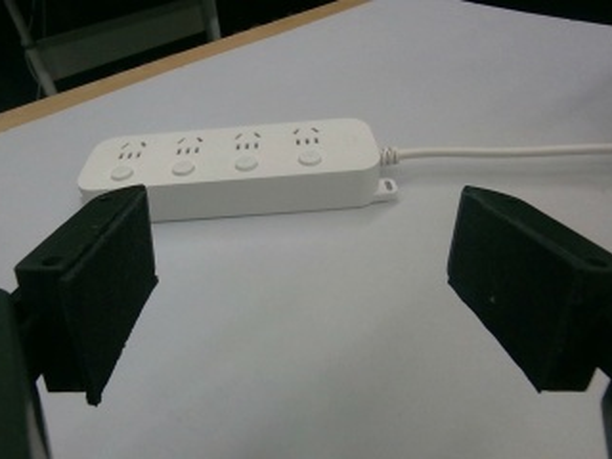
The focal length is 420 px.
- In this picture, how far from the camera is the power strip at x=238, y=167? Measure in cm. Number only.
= 27.1
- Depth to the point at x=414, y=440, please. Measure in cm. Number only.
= 17.5
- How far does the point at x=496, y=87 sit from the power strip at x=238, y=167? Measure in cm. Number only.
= 27.7
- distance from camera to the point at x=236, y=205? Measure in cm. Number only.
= 27.7
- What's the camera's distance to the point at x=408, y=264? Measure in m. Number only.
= 0.246
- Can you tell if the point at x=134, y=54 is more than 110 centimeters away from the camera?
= yes
